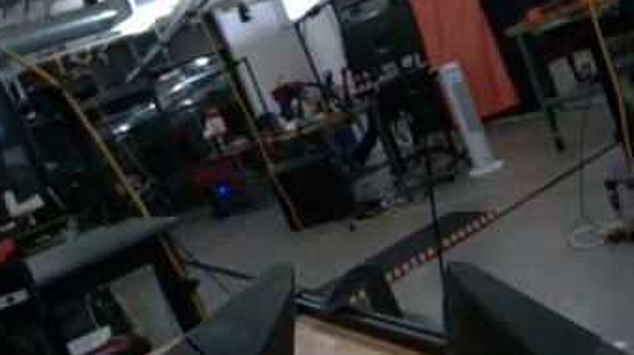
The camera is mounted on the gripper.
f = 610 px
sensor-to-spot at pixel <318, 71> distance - 5.3m
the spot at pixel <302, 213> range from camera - 5.0m
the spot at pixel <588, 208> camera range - 3.1m
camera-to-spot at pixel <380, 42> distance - 5.0m
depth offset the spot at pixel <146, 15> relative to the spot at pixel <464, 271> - 5.3m
